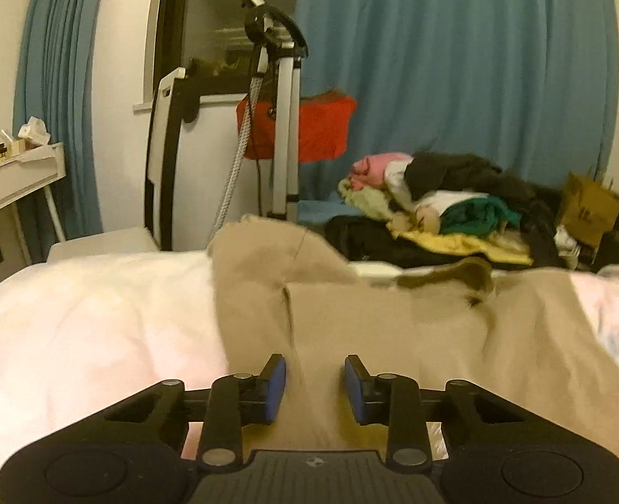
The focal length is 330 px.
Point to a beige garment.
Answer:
(391,329)

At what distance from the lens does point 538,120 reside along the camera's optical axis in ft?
3.823

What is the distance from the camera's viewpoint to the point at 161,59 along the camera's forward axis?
1217 millimetres

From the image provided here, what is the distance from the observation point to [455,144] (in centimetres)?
126.7

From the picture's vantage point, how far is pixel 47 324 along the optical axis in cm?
20.1

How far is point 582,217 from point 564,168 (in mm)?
296

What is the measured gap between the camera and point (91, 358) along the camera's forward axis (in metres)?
0.181

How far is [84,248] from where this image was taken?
0.932 m

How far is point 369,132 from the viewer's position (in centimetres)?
124.3

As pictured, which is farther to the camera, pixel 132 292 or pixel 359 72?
pixel 359 72

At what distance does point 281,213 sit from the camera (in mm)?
843

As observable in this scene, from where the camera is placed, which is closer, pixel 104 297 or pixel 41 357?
pixel 41 357

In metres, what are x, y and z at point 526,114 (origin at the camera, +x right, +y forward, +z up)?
(0.992, 1.179, 0.666)

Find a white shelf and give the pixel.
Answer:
(11, 171)

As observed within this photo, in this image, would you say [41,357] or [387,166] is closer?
[41,357]

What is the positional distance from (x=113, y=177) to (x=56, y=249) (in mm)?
575

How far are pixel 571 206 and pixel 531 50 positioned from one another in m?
0.764

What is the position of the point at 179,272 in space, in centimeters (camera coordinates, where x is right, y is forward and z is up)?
(-11.8, 28.2, -1.7)

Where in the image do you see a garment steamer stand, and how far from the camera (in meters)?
(277,110), 0.746 meters

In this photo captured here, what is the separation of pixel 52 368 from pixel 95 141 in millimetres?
1522
